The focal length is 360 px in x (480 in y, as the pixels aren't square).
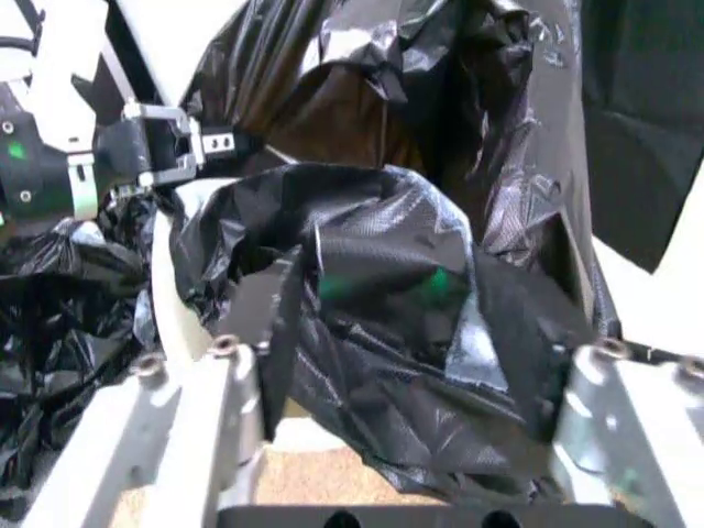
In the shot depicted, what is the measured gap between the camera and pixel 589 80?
339 mm

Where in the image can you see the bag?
[385,307]
